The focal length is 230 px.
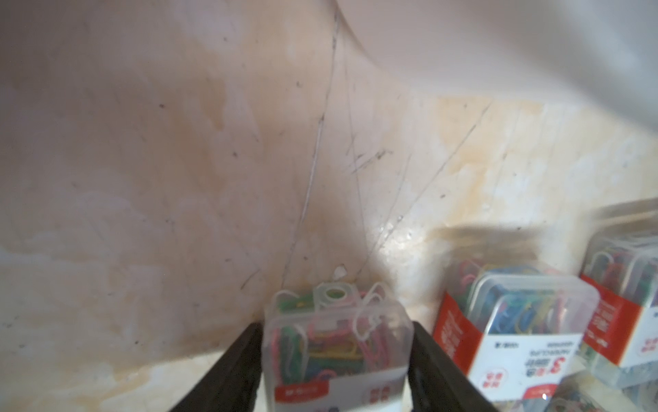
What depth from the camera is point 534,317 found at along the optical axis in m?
0.09

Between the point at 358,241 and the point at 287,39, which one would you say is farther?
the point at 358,241

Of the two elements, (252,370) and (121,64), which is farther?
(252,370)

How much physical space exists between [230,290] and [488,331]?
100mm

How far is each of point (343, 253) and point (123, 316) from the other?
3.38 inches

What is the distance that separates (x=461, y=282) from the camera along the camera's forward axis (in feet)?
0.33

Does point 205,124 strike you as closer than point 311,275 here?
Yes

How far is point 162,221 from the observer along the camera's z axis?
79 mm

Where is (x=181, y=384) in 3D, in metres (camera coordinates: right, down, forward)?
(-0.065, 0.073, 0.099)

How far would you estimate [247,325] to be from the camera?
0.317 ft

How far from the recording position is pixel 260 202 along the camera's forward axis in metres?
0.08

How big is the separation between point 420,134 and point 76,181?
113mm

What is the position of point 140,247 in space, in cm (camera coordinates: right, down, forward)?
(-6.7, 1.4, 8.0)

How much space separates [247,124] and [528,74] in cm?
9.8

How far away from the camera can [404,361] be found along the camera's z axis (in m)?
0.08

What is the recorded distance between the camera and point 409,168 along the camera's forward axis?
8.7cm

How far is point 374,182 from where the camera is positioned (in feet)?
0.29

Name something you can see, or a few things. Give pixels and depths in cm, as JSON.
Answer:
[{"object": "table", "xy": [142, 177], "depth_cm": 7.4}]
